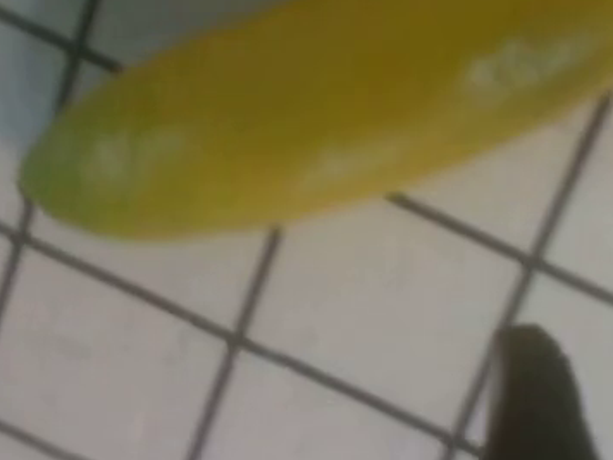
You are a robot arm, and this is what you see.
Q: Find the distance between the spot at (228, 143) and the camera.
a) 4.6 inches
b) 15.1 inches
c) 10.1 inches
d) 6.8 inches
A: d
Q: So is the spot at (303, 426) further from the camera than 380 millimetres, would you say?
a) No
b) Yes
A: a
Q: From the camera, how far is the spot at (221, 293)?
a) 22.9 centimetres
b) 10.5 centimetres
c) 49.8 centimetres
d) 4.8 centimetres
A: a
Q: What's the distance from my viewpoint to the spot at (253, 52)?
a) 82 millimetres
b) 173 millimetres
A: b
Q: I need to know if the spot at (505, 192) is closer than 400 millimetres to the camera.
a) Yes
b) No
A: a
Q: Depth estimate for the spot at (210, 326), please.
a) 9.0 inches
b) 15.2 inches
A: a
